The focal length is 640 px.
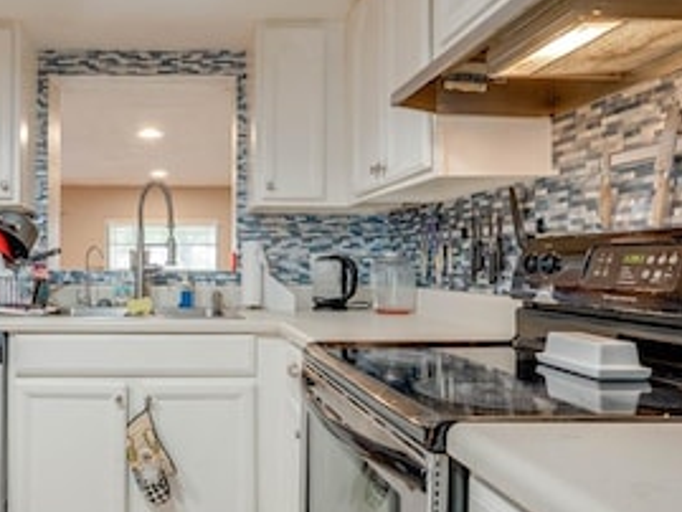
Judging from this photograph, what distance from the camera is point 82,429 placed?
202cm

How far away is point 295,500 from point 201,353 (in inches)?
22.8

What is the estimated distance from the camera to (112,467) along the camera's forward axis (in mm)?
2033

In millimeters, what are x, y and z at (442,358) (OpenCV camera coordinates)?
(195, 221, 1461)

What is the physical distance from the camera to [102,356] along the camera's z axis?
80.4 inches

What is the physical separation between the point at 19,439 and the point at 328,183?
4.92ft

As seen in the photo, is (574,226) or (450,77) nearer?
(450,77)

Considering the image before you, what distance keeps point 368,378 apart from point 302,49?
1.76m

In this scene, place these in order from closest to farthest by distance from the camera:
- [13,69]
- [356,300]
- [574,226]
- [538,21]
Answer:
[538,21] < [574,226] < [13,69] < [356,300]

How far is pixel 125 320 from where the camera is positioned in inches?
82.2

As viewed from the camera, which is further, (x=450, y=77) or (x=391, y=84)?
(x=391, y=84)

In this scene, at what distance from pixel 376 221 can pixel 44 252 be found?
1.44 meters

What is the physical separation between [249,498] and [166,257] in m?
1.14

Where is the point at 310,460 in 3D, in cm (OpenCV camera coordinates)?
(-9, 48, 152)

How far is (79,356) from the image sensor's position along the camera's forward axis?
2.02 m

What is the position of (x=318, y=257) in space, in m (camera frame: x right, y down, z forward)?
(-0.13, 0.01, 2.80)

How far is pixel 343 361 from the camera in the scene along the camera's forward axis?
1.37m

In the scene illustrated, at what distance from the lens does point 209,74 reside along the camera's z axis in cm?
281

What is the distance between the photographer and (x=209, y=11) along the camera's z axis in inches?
94.3

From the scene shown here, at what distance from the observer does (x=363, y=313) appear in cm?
258

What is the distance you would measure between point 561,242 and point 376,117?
0.84 m

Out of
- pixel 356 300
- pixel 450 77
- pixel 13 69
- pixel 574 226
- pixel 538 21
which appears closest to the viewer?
pixel 538 21

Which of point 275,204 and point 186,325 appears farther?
point 275,204
